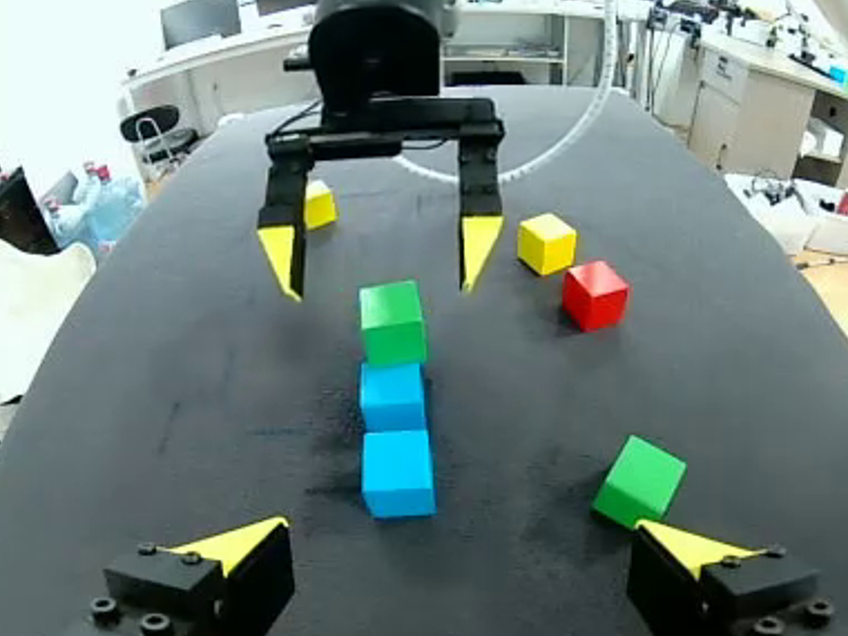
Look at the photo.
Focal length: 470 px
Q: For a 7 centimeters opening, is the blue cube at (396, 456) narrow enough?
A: yes
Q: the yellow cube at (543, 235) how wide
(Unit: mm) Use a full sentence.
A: The physical width of the yellow cube at (543, 235) comes out to 41 millimeters.
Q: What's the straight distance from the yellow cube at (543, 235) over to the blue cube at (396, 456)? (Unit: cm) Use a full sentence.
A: Going straight from the yellow cube at (543, 235) to the blue cube at (396, 456) covers 19.2 centimeters.
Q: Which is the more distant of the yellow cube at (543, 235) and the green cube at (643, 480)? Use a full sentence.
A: Of the yellow cube at (543, 235) and the green cube at (643, 480), the one farther from the camera is the yellow cube.
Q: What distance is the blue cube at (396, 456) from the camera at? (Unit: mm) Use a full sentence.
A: From where the picture was taken, the blue cube at (396, 456) is about 208 millimeters away.
